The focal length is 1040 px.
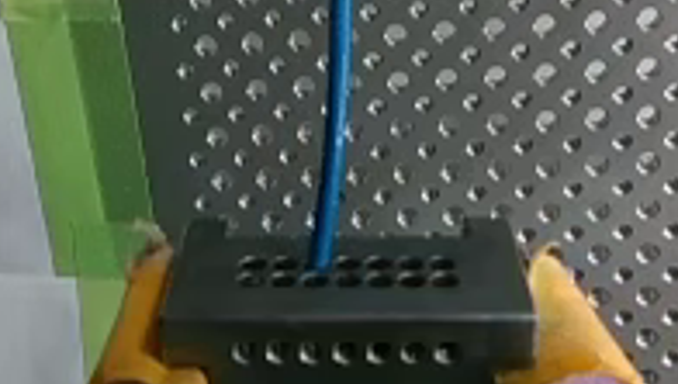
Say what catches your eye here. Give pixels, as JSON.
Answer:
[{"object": "thin blue cable", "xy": [337, 19]}, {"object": "dark grey perforated connector block", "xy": [347, 313]}]

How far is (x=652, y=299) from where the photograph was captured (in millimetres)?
457

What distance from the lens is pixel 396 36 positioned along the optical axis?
427 millimetres

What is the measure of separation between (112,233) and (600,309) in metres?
0.219

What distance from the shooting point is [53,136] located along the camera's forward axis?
1.492 ft

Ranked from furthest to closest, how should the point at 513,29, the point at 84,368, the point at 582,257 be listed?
1. the point at 84,368
2. the point at 582,257
3. the point at 513,29

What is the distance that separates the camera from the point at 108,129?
451 millimetres

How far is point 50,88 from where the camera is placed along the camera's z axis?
447mm

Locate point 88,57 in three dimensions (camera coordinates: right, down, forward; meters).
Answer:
(-0.107, -0.058, 0.441)

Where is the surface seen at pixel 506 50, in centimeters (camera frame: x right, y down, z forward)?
(6.8, -5.8, 42.1)

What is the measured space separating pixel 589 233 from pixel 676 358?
72mm

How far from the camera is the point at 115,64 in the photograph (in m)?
0.441

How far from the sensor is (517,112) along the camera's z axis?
43.0cm

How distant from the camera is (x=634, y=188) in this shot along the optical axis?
1.433 feet

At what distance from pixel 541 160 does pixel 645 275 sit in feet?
0.223

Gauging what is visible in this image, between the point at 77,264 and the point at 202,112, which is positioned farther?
the point at 77,264

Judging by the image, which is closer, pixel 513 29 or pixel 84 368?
pixel 513 29

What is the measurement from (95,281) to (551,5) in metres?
0.237
